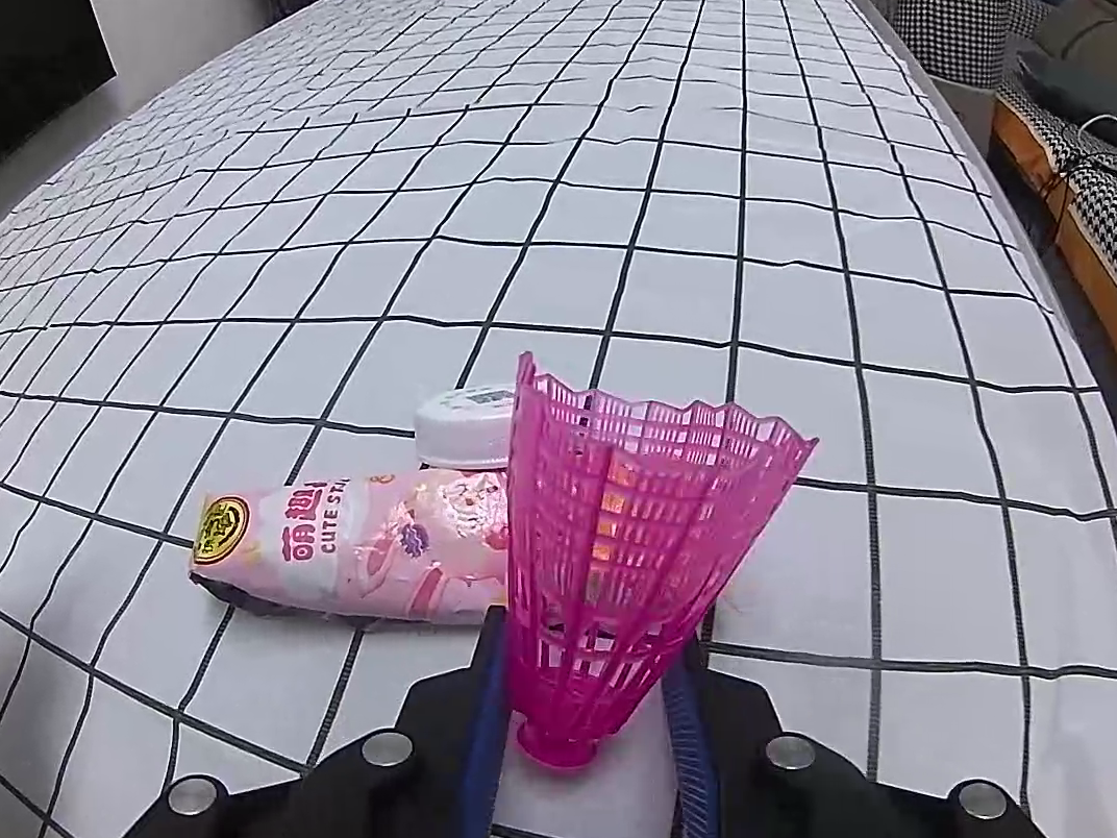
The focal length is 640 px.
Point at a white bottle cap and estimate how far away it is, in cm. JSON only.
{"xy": [469, 424], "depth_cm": 13.9}
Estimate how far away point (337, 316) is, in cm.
21.2
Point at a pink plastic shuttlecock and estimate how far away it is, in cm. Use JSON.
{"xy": [626, 564], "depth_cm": 8.3}
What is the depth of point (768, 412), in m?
0.171
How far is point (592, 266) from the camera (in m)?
0.215
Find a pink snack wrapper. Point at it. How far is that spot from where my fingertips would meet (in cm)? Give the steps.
Where the fingertips would meet: at (590, 661), depth ≈ 12.9 cm
Pink snack wrapper: at (344, 555), depth ≈ 13.0 cm
Ahead = object depth − fingertip depth = 13.0 − 12.9 = 0.1 cm
Right of the fingertips ≈ -5.3 cm
Down from the fingertips ≈ -2.1 cm
Distance = √(ahead² + right² + down²) = √(0.1² + (-5.3)² + (-2.1)²) = 5.7 cm
